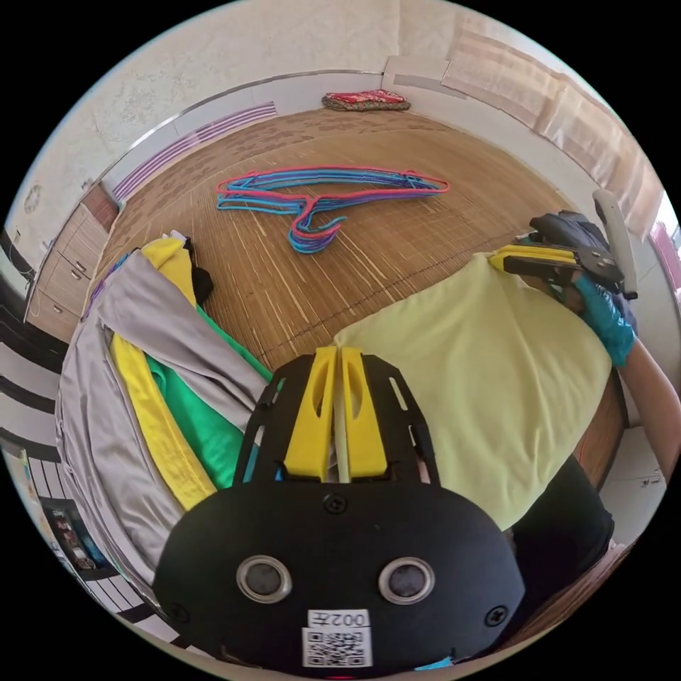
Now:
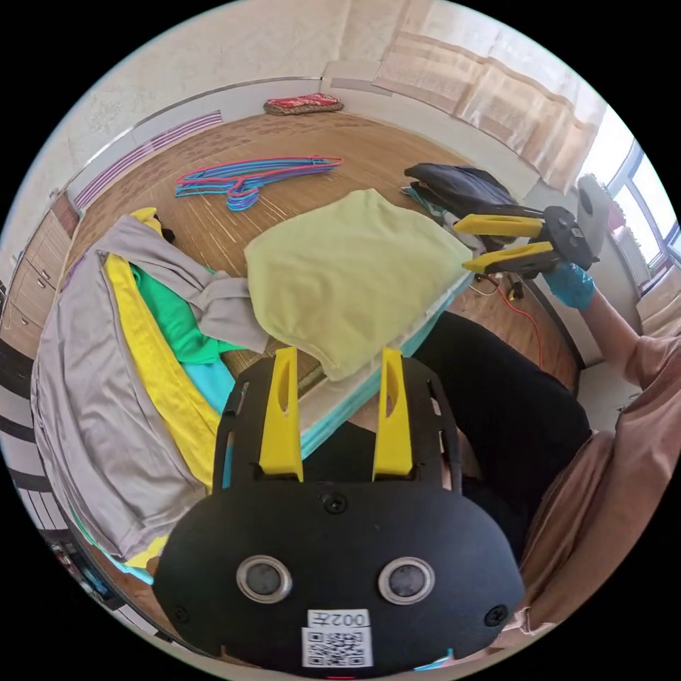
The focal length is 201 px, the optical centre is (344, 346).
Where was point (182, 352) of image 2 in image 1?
hidden
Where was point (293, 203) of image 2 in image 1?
[389, 251]
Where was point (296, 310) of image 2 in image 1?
hidden
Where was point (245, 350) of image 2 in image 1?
hidden
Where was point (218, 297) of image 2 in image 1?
hidden
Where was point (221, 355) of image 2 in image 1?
hidden
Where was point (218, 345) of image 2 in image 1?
hidden
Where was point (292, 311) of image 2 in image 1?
hidden
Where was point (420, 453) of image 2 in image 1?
on the gripper
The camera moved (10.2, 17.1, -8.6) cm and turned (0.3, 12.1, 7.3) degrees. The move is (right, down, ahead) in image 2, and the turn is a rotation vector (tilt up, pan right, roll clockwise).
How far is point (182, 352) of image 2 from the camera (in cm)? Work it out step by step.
Same point in image 1: hidden, so can't triangulate
Estimated depth ≈ 20.5 cm
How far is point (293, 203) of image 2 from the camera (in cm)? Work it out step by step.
Same point in image 1: (389, 251)
Lens distortion: too large to triangulate
Estimated depth ≈ 37.0 cm
